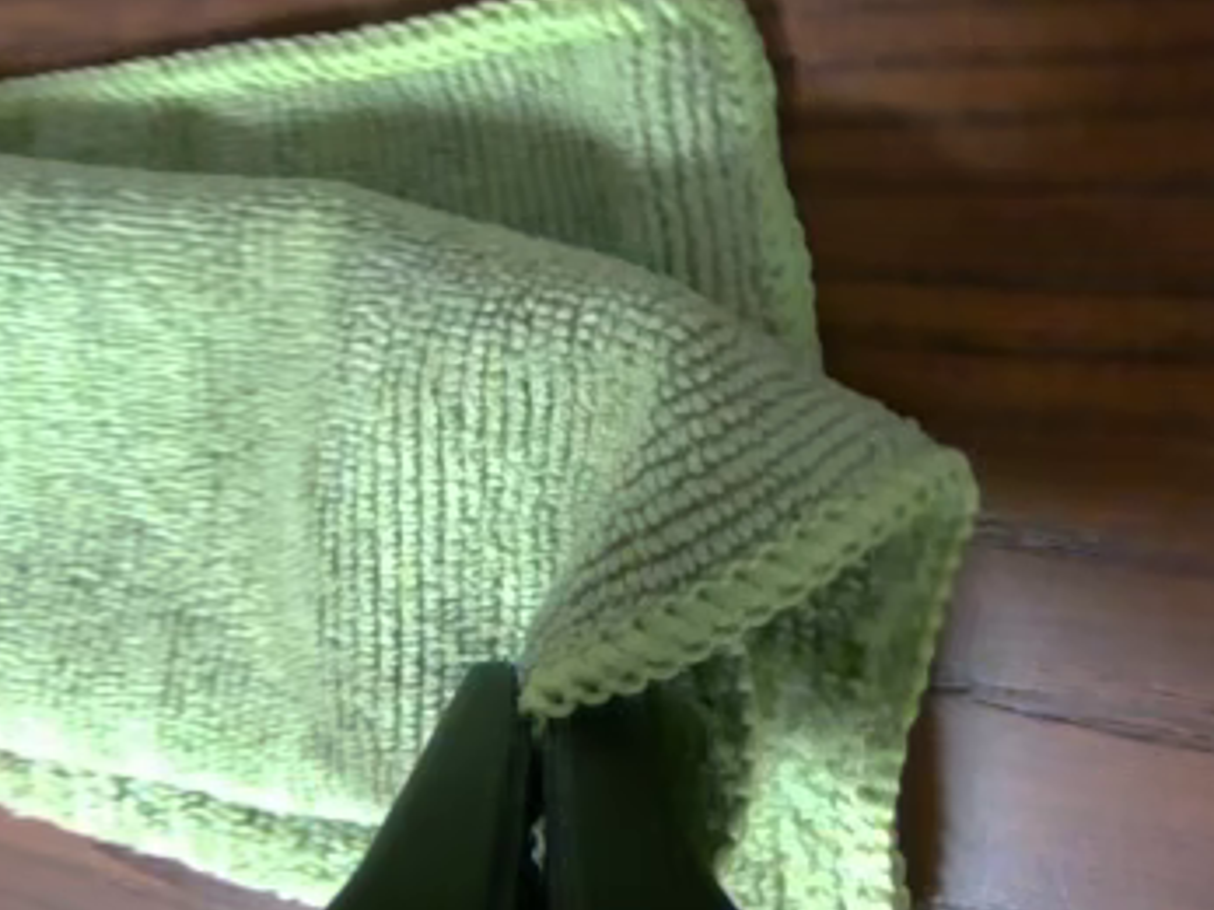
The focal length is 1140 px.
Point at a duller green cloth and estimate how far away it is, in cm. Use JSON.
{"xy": [36, 425], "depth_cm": 12.3}
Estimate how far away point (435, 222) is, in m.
0.107
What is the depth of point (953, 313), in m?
0.104
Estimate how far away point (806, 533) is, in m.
0.084
